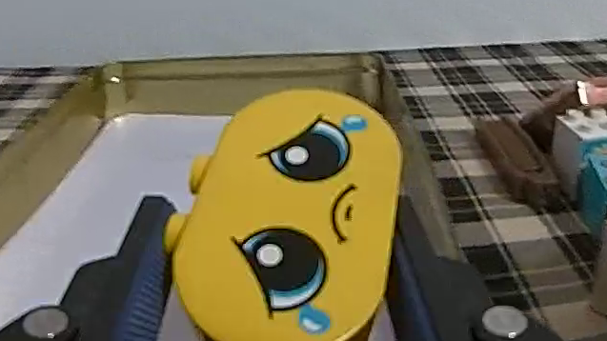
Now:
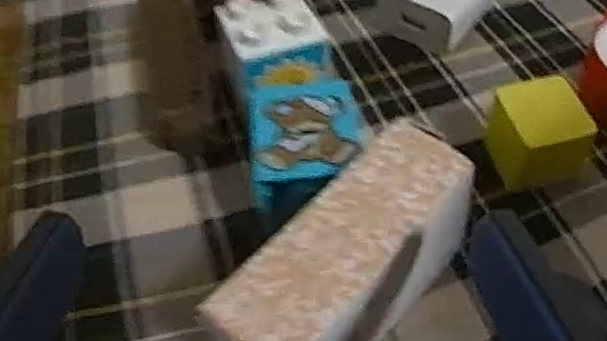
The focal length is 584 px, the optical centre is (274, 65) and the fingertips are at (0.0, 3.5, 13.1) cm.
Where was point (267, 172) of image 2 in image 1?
out of view
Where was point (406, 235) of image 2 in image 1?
out of view
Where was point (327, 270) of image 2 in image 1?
out of view
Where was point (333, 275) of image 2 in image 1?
out of view
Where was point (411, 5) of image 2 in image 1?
out of view
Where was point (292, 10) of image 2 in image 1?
[603, 120]
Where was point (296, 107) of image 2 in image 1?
out of view
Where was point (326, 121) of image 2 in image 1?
out of view
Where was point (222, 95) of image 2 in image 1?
[555, 172]
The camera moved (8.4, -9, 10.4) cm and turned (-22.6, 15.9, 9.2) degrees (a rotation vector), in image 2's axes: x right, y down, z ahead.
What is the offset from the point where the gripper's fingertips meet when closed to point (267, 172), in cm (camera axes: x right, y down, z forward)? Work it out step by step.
Same point in image 1: out of view, so can't triangulate
Depth by eye: about 15.6 cm
Right of the camera = (x - centre x) * depth / focal length = (267 - 274) * 15.6 / 584 = -0.2 cm
Down from the camera = (y - centre y) * depth / focal length = (172 - 65) * 15.6 / 584 = 2.9 cm
From the fingertips = (right, down, depth) - fingertips = (-0.2, 2.9, 15.6) - (0.0, 3.5, 13.1) = (-0.2, -0.6, 2.5) cm
Would the fingertips close on that exact spot? no
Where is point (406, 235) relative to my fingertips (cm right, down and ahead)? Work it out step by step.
Same point in image 1: out of view, so can't triangulate
Depth by eye: about 12.0 cm
Right of the camera: about 2.8 cm
Down from the camera: about 3.7 cm
From the fingertips = (right, down, depth) - fingertips = (2.8, 3.7, 12.0) - (0.0, 3.5, 13.1) = (2.8, 0.2, -1.1) cm
Would the fingertips close on that exact spot? maybe
